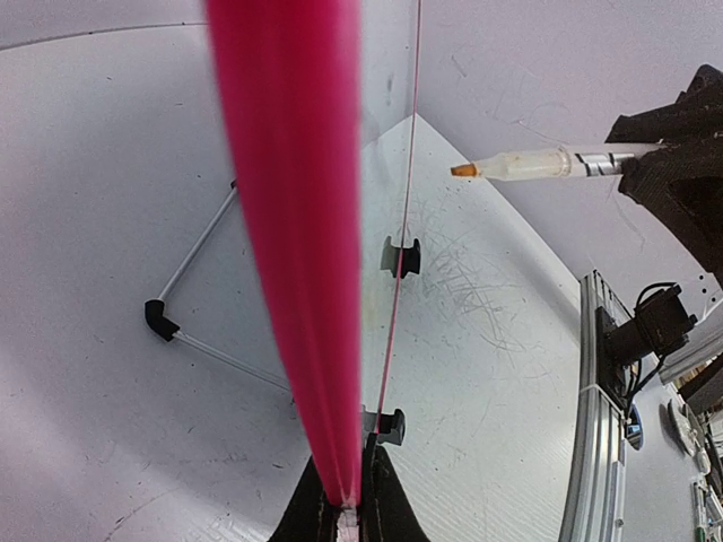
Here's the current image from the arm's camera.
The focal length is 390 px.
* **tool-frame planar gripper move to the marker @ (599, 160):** right by 7.3 centimeters, up by 7.4 centimeters
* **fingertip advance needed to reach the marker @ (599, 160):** 3.7 centimeters
